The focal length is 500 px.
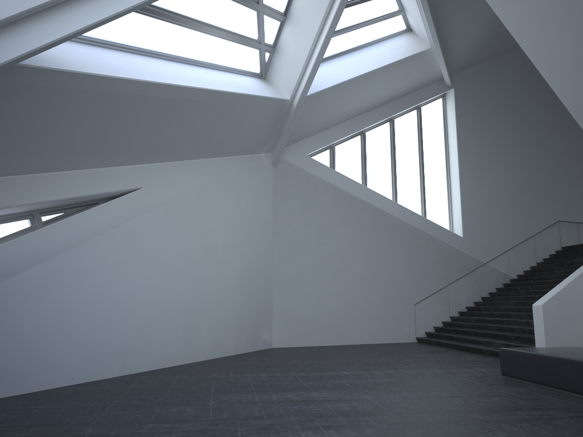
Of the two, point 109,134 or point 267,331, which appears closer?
point 109,134

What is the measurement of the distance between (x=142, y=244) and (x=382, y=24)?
1090cm

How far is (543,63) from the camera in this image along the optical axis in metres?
11.9

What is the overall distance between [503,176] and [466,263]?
13.4ft

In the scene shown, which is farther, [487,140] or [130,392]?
[487,140]

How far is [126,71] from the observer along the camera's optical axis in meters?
8.61

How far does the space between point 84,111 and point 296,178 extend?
8.81 m

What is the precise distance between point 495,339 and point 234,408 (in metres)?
9.44

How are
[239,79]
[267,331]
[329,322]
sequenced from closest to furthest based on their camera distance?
[239,79], [267,331], [329,322]

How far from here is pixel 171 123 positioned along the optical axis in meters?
10.4

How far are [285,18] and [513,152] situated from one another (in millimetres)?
12012

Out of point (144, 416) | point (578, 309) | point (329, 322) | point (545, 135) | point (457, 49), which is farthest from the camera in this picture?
point (545, 135)

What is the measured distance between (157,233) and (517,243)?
14.9 m

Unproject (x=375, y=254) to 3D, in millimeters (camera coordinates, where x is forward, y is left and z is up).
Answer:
(17022, -2831, -1200)

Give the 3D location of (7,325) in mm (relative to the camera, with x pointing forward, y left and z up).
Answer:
(7250, 4084, -1533)

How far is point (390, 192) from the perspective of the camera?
1842 cm

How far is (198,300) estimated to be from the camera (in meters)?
11.7

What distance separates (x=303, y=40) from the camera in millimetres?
13068

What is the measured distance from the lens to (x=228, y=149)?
1333 centimetres

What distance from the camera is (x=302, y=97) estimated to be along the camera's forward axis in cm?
1398

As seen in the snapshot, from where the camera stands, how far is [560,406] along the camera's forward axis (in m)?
6.41

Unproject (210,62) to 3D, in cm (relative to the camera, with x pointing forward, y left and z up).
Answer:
(1195, 191, 370)

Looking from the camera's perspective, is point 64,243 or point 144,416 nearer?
point 144,416
